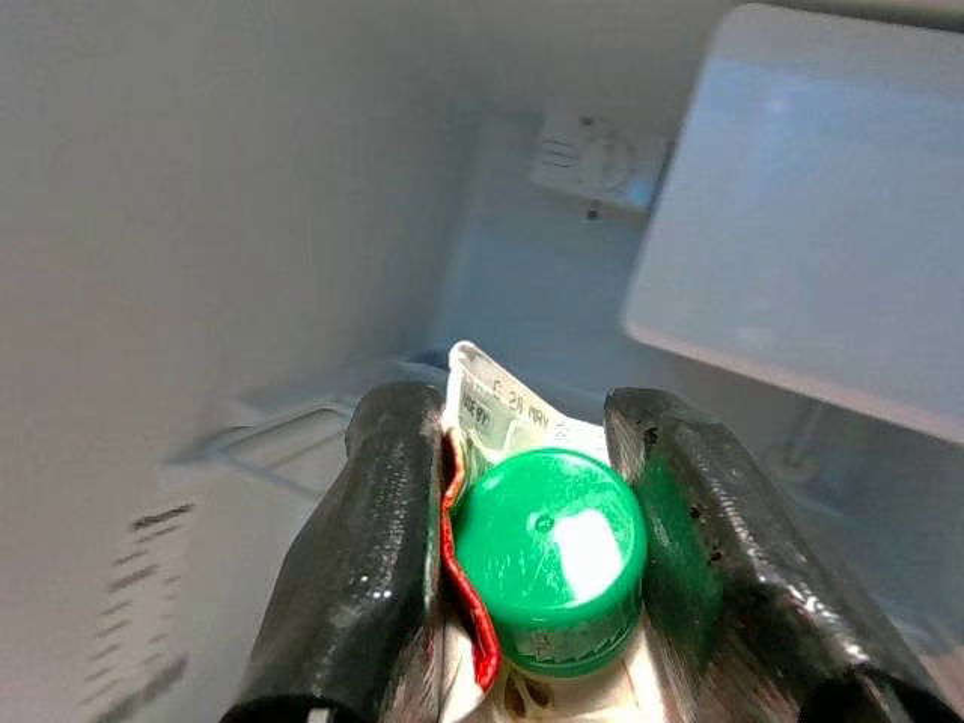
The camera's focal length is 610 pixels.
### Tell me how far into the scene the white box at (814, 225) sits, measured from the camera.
~17 centimetres.

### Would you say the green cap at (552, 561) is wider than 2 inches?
No.

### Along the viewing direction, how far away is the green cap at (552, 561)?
~8 centimetres.

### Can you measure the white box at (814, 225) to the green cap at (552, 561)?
~14 centimetres.

